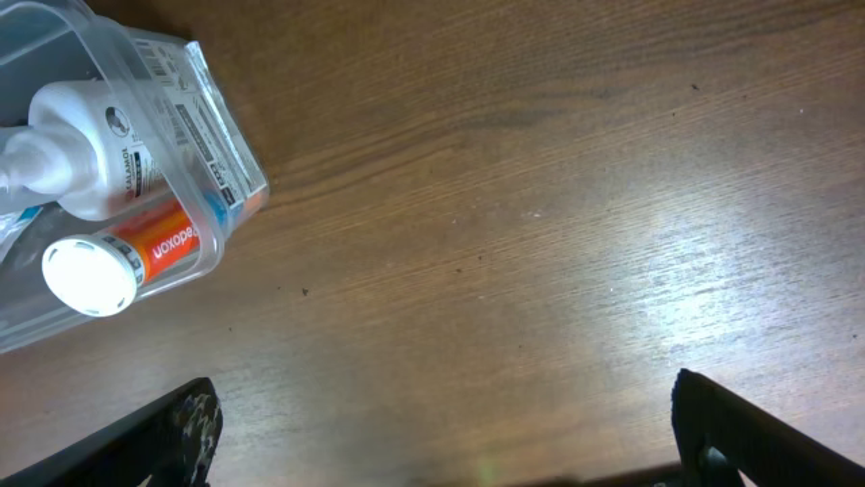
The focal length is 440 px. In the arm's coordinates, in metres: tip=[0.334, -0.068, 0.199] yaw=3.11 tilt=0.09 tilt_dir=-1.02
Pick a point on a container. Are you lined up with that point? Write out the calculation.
Container: pixel (64, 45)
Going straight down, the gripper lands at: (446, 184)
Offset right in the picture ≈ -0.178 m
Offset up in the picture ≈ 0.080 m
Picture right, in the arm's axes = (cos(yaw), sin(yaw)) = (cos(3.11), sin(3.11)) = (-1.000, 0.032)
Picture up, in the arm's axes = (-sin(yaw), cos(yaw)) = (-0.032, -1.000)
Move = offset right × picture right + offset up × picture up = -0.178 × (-1.000, 0.032) + 0.080 × (-0.032, -1.000) = (0.175, -0.086) m
New position = tip + move = (0.334, -0.068) + (0.175, -0.086) = (0.509, -0.154) m
Distance to move = √(0.175² + (-0.086)²) = 0.195 m
Lined up (within 0.02 m)? 0.195 ≥ 0.02, so no
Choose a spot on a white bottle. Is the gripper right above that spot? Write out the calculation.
White bottle: pixel (76, 160)
Going straight down, the gripper lands at: (446, 184)
Offset right in the picture ≈ -0.159 m
Offset up in the picture ≈ 0.033 m
Picture right, in the arm's axes = (cos(yaw), sin(yaw)) = (cos(3.11), sin(3.11)) = (-1.000, 0.032)
Picture up, in the arm's axes = (-sin(yaw), cos(yaw)) = (-0.032, -1.000)
Move = offset right × picture right + offset up × picture up = -0.159 × (-1.000, 0.032) + 0.033 × (-0.032, -1.000) = (0.158, -0.038) m
New position = tip + move = (0.334, -0.068) + (0.158, -0.038) = (0.492, -0.106) m
Distance to move = √(0.158² + (-0.038)²) = 0.163 m
Lined up (within 0.02 m)? 0.163 ≥ 0.02, so no
